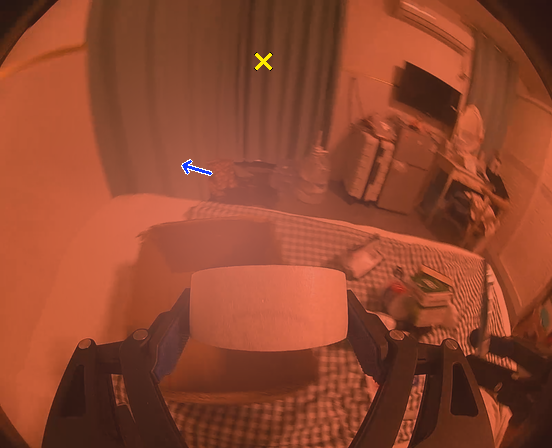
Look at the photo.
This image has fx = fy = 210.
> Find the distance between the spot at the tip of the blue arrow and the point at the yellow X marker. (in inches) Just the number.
51.5
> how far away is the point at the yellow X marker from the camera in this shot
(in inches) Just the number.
56.0
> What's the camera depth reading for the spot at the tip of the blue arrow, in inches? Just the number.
41.1
